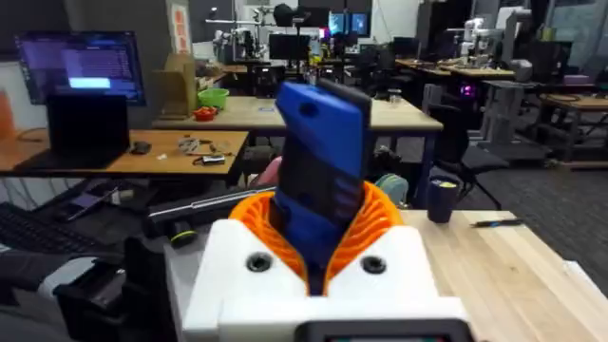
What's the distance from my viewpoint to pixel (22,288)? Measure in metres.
Around 0.353 metres.
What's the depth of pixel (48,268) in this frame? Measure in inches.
Pixel (48,268) sits about 14.1 inches away.
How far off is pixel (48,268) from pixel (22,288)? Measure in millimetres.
approx 30 millimetres
